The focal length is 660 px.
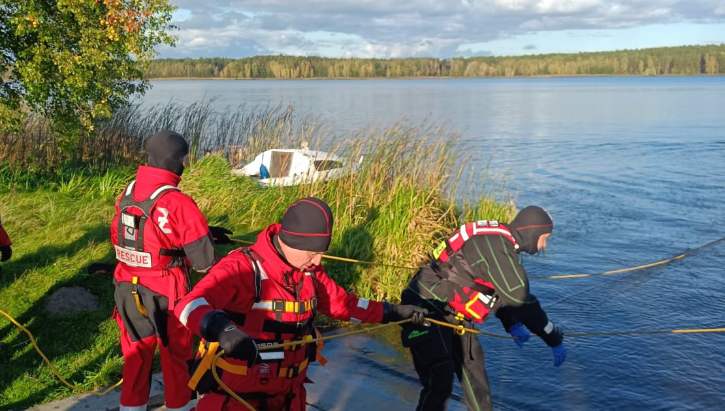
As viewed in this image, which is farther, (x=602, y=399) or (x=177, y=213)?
(x=602, y=399)

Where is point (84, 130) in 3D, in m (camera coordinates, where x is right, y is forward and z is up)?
(-4.56, 10.77, 1.23)

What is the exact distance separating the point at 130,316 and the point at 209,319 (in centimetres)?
181

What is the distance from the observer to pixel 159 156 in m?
4.49

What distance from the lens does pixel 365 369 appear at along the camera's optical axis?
654 cm

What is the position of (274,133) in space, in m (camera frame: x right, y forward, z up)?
(-1.84, 13.77, 1.51)

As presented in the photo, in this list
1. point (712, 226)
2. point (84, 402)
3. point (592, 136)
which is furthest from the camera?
point (592, 136)

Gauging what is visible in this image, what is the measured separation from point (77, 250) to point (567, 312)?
6.68m

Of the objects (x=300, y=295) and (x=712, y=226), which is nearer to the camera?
(x=300, y=295)

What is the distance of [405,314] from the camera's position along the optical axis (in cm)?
423

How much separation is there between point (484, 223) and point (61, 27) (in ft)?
23.5

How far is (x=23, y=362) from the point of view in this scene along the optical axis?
588cm

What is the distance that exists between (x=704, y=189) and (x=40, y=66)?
17.6 metres

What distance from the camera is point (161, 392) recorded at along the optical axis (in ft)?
17.5

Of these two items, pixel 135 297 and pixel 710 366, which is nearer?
pixel 135 297

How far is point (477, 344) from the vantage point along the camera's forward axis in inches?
199

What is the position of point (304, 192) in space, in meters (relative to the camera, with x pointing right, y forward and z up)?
(-0.95, 10.67, 0.22)

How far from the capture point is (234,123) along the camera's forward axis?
16.1 m

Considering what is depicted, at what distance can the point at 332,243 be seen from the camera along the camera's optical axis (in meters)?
9.30

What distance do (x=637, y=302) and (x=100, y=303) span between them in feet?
24.1

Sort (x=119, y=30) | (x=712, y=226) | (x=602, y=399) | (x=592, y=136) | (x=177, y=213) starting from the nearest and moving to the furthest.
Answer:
1. (x=177, y=213)
2. (x=602, y=399)
3. (x=119, y=30)
4. (x=712, y=226)
5. (x=592, y=136)

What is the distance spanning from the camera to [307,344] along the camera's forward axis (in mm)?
3580

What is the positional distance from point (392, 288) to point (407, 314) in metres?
4.45
